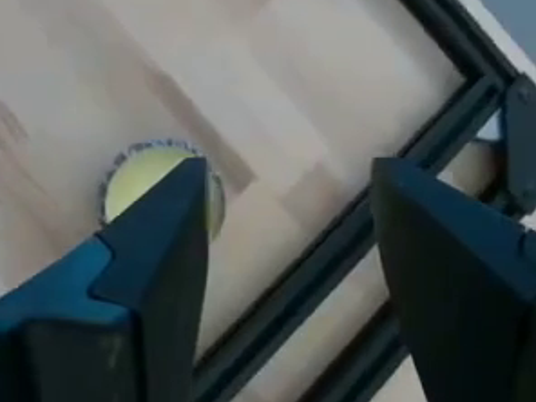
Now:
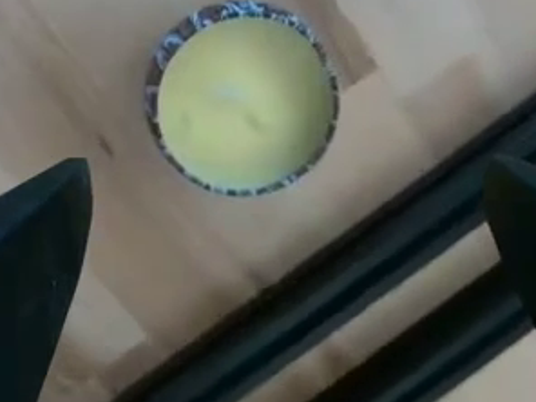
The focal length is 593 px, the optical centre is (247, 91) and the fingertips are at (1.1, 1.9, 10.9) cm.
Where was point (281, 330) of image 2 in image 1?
[216, 376]
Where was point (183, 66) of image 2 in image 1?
[120, 181]
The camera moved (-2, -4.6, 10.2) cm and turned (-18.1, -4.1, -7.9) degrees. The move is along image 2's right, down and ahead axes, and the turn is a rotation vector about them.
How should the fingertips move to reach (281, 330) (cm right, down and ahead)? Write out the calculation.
In image 1: (216, 376)
Lens distortion: small
Without the rotation = (216, 376) rotated by (18.1, 4.1, 7.9) degrees = (236, 166)
Shift in y = 166 - 330 = -164 px
Pixels from centre = 166 - 91 = 75 px
Depth = (focal length × move down - pixels from centre × move ahead) / shift = (593 × (-4.6) - 75 × 10.2) / (-164) = (-2727.8 - 765) / (-164) = -3492.8 / (-164) = 21.3 cm
Right of the camera = (x - centre x) × depth / focal length = (281 - 247) × 21.3 / 593 = 1.2 cm
Down from the camera = (y - centre y) × depth / focal length = (330 - 91) × 21.3 / 593 = 8.6 cm
Offset = (right, down, depth) - fingertips = (1.2, 8.6, 21.3) - (1.1, 1.9, 10.9) = (0.1, 6.7, 10.4) cm
Between the fingers? no
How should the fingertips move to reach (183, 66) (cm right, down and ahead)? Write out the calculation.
In image 1: (120, 181)
Lens distortion: small
Without the rotation = (120, 181) rotated by (18.1, 4.1, 7.9) degrees = (165, -23)
Shift in y = -23 - 66 = -89 px
Pixels from centre = -23 - 91 = -114 px
Depth = (focal length × move down - pixels from centre × move ahead) / shift = (593 × (-4.6) - (-114) × 10.2) / (-89) = (-2727.8 - (-1162.8)) / (-89) = -1565 / (-89) = 17.6 cm
Right of the camera = (x - centre x) × depth / focal length = (183 - 247) × 17.6 / 593 = -1.9 cm
Down from the camera = (y - centre y) × depth / focal length = (66 - 91) × 17.6 / 593 = -0.7 cm
Offset = (right, down, depth) - fingertips = (-1.9, -0.7, 17.6) - (1.1, 1.9, 10.9) = (-3.0, -2.6, 6.7) cm
Between the fingers? no
